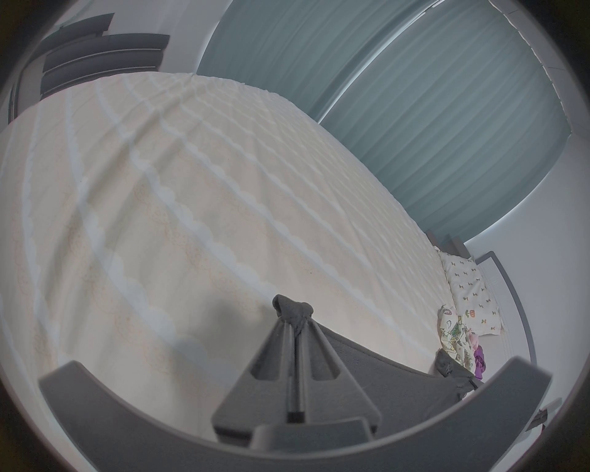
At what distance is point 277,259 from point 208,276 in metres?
0.072

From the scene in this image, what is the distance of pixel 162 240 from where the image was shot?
0.110m

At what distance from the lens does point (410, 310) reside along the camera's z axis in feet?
0.931

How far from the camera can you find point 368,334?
182 mm

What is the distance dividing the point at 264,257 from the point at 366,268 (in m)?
0.189

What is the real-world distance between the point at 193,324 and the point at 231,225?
9.9 centimetres

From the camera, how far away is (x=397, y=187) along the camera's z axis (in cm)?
119.2

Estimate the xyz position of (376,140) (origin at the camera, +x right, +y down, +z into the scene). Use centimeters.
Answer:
(64.4, -74.5, 104.9)

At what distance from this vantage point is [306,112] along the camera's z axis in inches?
43.13

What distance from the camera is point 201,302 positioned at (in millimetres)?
106

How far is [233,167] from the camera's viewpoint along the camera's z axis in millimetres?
206

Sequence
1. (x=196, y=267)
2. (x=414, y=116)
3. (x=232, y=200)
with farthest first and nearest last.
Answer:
(x=414, y=116) → (x=232, y=200) → (x=196, y=267)

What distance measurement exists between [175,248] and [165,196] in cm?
5.9

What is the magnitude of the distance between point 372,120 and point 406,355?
138.8cm

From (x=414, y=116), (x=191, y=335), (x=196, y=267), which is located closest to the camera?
(x=191, y=335)

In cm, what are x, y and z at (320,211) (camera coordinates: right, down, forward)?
(4.5, -4.2, 27.1)

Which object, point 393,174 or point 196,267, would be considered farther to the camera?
point 393,174

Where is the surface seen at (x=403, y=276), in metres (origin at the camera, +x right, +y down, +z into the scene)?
(0.273, 0.101, 0.347)

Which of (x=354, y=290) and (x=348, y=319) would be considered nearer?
(x=348, y=319)

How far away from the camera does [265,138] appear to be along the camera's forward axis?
0.316m

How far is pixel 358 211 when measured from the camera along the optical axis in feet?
1.252

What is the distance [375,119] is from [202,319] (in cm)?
144.6

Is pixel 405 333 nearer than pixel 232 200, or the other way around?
pixel 232 200
